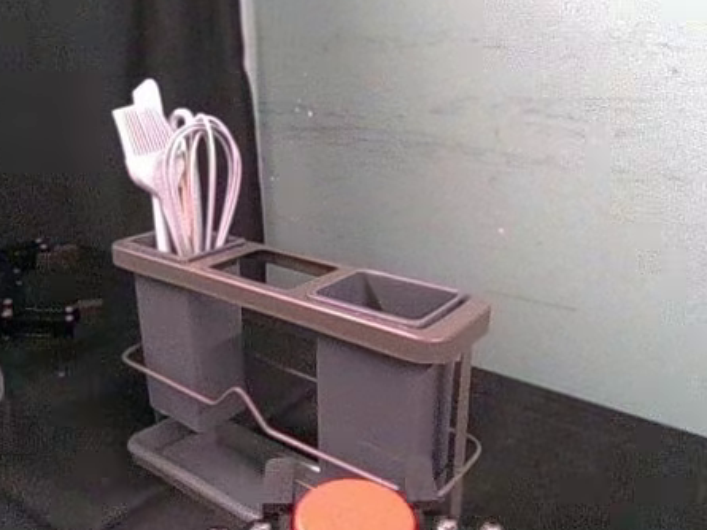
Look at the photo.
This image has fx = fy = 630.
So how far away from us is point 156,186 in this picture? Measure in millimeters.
369 mm
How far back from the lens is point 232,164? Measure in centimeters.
37.1 cm
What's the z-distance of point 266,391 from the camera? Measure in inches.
21.3 in
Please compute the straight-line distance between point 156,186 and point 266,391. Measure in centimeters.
23.8 cm
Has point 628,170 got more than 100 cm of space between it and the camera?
No
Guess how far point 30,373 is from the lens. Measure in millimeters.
544 mm
